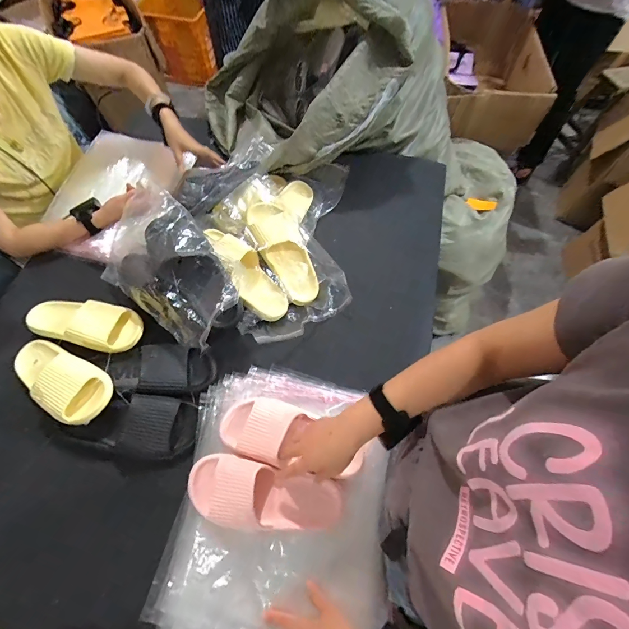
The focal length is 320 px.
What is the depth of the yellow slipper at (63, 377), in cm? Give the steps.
Edges: (15, 358), (104, 409)
Actual size across the line of sight: about 19.9 cm
Size in the image = sqrt((104 - 15)^2 + (409 - 358)^2) = 103 px
Distance from the camera = focal length * actual size / size in the image = 320 * 19.9 / 103 = 61.8 cm
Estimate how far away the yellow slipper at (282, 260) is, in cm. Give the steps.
Edges: (261, 202), (307, 304)
Actual size across the line of sight: about 25.1 cm
Size in the image = sqrt((307 - 261)^2 + (304 - 202)^2) = 112 px
Distance from the camera = focal length * actual size / size in the image = 320 * 25.1 / 112 = 71.7 cm
